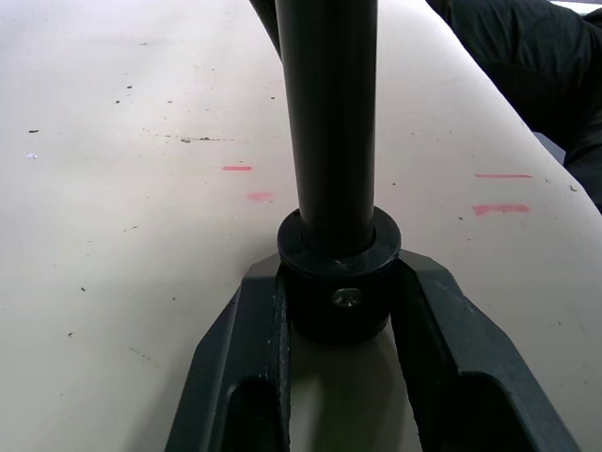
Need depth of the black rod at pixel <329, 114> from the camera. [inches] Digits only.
2.5
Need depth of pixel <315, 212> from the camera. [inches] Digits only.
3.0
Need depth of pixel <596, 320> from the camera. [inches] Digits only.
3.8
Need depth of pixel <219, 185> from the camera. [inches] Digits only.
5.2
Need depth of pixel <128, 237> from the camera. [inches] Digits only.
4.5
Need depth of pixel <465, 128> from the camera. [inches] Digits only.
6.6
